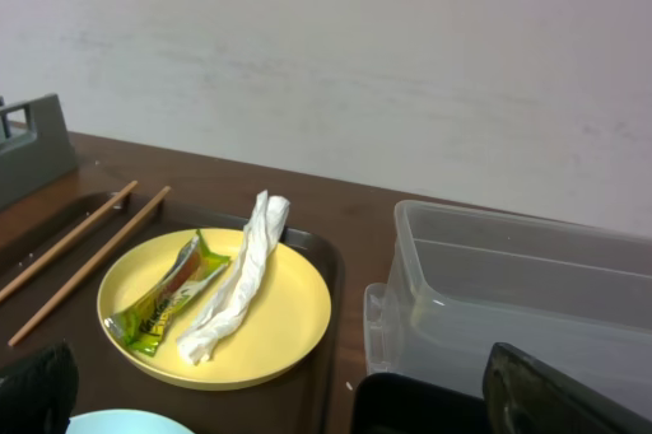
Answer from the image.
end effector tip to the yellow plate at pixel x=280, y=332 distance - 23.6 cm
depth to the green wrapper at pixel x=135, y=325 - 29.7 cm
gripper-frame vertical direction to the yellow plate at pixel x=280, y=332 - down
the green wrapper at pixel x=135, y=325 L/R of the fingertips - left
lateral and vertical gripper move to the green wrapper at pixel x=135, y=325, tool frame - left: 10.2 cm; down: 11.7 cm
